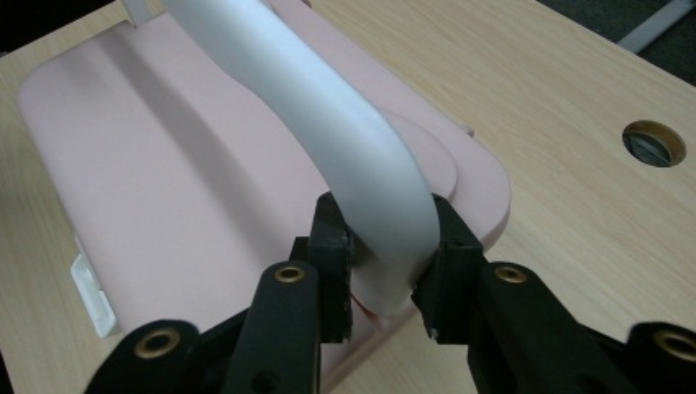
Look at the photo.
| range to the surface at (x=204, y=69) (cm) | 17.6 |
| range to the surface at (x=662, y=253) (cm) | 26.6 |
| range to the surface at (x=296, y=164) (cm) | 14.3 |
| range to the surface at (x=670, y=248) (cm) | 26.7 |
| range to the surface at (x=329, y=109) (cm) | 7.4 |
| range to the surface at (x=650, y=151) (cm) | 31.7 |
